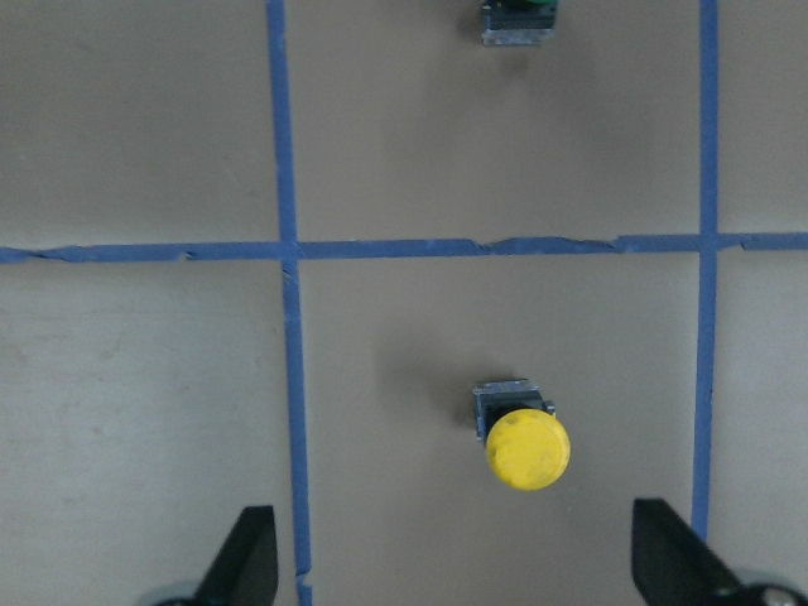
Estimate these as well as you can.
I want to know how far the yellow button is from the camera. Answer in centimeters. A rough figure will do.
26
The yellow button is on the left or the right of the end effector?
right
